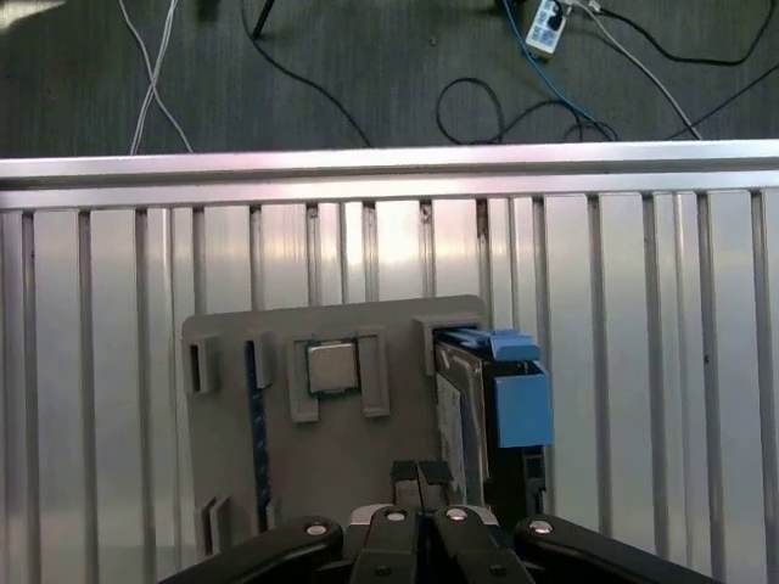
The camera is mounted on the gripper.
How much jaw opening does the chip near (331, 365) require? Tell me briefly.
Approximately 3.2 centimetres.
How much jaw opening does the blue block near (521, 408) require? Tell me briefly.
Approximately 2.1 centimetres.
